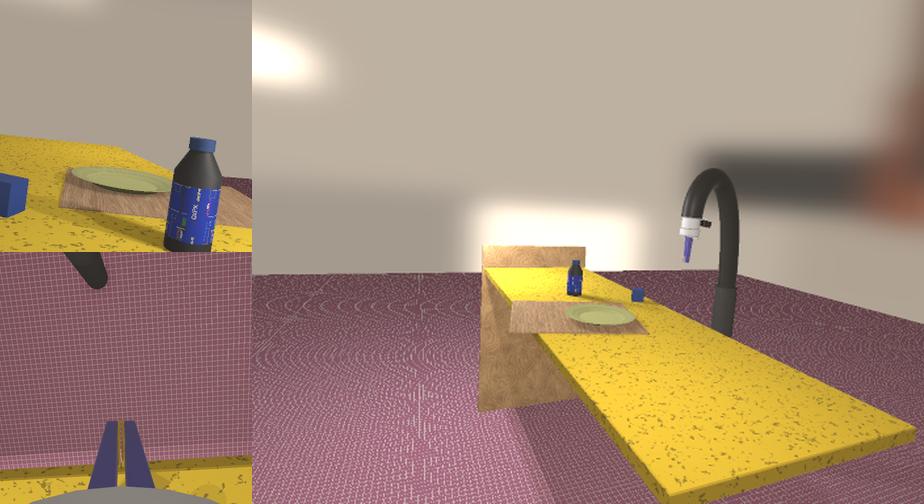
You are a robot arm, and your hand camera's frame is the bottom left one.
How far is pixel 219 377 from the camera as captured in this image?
102.6 cm

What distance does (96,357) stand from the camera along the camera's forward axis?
1016mm

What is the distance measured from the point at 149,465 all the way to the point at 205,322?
2.663 ft

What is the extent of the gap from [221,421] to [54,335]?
829 mm

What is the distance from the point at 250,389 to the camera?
1.034 metres

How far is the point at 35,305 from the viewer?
3.217 ft

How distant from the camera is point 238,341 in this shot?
39.29 inches

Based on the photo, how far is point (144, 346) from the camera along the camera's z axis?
3.299ft

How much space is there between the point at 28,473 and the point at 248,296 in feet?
3.340

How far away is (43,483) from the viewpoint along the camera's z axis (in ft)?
1.015

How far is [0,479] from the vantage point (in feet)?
1.022

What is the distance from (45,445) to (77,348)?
0.482 m

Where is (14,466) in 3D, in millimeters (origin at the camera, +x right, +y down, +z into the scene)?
(-536, 421, 1111)

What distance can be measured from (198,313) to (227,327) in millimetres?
135

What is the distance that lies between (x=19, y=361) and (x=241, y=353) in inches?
37.93

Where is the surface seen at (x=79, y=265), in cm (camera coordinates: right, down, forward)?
(-12.8, -30.8, 64.1)

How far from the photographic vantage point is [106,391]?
3.418 ft

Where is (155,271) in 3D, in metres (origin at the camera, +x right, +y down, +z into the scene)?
(0.121, -0.430, 0.953)
